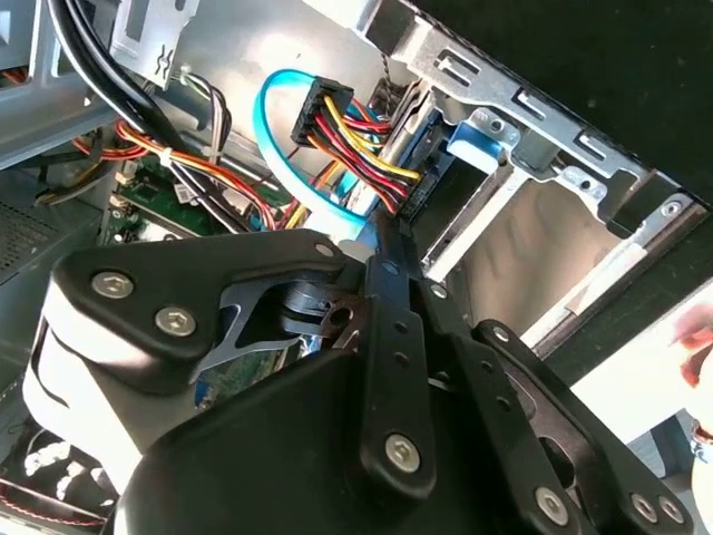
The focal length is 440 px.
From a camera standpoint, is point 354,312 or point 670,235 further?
point 670,235

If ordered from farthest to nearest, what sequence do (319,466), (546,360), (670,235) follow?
(546,360), (670,235), (319,466)

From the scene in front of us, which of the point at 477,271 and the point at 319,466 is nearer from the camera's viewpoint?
the point at 319,466

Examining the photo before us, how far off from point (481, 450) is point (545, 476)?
0.011m

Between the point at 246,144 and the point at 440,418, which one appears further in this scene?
the point at 246,144

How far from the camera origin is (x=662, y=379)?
38.4 cm

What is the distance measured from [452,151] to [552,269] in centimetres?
10.5

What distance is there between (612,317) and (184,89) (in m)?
0.282

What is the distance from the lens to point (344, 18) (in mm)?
117

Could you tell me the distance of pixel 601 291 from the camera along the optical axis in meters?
0.150

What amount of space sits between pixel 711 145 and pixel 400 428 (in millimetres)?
116

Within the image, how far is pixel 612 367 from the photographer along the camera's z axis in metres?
0.383

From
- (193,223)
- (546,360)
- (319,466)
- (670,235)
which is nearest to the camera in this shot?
(319,466)

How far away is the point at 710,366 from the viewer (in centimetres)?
33.3

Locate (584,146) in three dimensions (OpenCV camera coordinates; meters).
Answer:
(0.066, -0.034, 0.126)

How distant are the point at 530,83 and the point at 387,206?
2.52 inches

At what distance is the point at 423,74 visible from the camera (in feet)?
0.397

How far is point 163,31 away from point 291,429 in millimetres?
232

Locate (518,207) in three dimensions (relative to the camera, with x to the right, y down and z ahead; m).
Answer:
(0.104, -0.036, 0.281)

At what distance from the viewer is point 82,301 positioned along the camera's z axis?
0.225 feet

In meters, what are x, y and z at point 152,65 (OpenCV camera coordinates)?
(-0.109, -0.107, 0.234)

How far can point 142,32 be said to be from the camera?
22.6 cm

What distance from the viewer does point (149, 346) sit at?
0.223 feet
